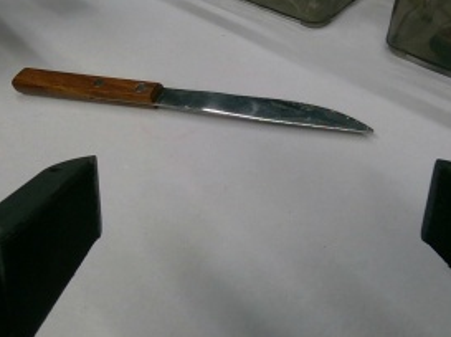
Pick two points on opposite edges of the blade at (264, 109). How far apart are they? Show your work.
True size ≈ 10.0 cm
Edges: (160, 96), (360, 121)
Size in pixels = √((360 - 160)² + (121 - 96)²) = 202 px
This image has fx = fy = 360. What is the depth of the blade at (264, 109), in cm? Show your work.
Distance = focal length × true size / size in pixels = 360 × 10.0 / 202 = 17.8 cm
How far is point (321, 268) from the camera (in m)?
0.126
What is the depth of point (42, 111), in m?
0.208
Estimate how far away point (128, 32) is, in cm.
24.6
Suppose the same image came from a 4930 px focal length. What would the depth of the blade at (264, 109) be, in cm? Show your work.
Distance = focal length × true size / size in pixels = 4930 × 10.0 / 202 = 244.1 cm
